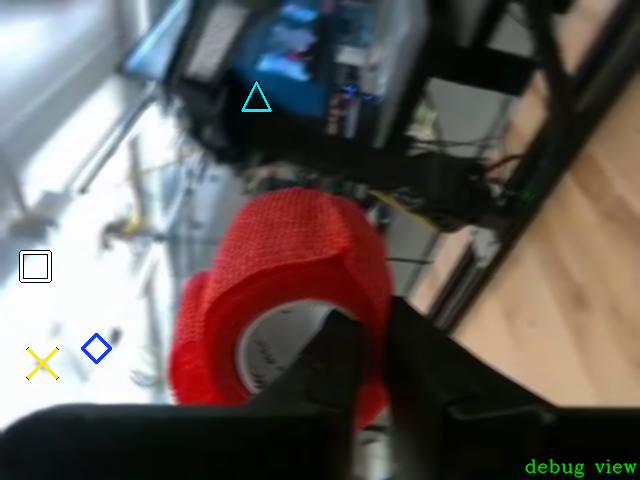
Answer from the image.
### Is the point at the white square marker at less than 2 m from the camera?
No.

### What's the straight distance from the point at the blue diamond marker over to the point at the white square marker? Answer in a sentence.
Measured in 3D, the distance from the point at the blue diamond marker to the point at the white square marker is 1.17 m.

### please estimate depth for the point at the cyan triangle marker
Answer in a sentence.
The camera's distance to the point at the cyan triangle marker comes out to 0.48 m.

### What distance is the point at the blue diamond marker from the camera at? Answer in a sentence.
The distance from the camera to the point at the blue diamond marker is 4.01 m.

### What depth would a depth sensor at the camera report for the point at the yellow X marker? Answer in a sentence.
The camera sees the point at the yellow X marker at a depth of 3.47 m.

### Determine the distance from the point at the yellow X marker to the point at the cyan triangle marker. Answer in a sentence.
The direct distance between the point at the yellow X marker and the point at the cyan triangle marker works out to 3.85 m.

